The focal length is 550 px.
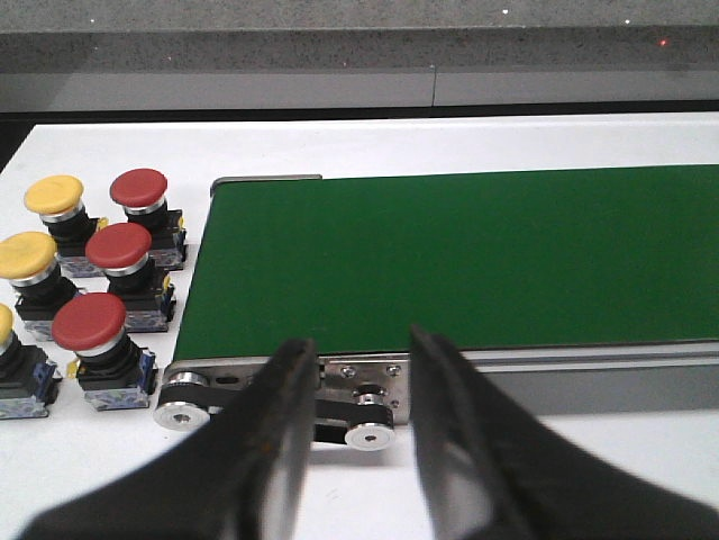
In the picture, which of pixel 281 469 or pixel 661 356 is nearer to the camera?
pixel 281 469

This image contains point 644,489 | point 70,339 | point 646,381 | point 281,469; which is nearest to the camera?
point 644,489

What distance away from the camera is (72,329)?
0.298m

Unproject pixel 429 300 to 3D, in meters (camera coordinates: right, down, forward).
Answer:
(0.040, 0.032, 0.316)

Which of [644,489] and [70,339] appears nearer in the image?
[644,489]

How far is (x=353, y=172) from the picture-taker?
0.516m

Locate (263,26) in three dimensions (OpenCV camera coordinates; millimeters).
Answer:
(-90, -203, 515)

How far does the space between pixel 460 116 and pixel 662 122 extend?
0.204 metres

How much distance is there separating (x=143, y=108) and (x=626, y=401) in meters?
0.516

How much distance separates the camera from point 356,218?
367mm

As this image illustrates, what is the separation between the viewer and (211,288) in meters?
0.325

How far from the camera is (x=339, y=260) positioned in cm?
34.0

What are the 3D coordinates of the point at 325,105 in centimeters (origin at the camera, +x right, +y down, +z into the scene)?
(-3.7, -14.6, 57.9)

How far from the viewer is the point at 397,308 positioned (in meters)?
0.311

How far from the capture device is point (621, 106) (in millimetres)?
587

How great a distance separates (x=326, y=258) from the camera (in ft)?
1.120

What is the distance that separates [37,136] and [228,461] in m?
0.599

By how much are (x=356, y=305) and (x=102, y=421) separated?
6.89 inches

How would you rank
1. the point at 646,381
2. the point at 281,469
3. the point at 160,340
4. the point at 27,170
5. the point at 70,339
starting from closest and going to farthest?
the point at 281,469, the point at 70,339, the point at 646,381, the point at 160,340, the point at 27,170

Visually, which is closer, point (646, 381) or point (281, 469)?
point (281, 469)

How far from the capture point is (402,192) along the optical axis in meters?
0.385

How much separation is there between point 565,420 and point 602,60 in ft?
1.190

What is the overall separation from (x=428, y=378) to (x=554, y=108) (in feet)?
1.794
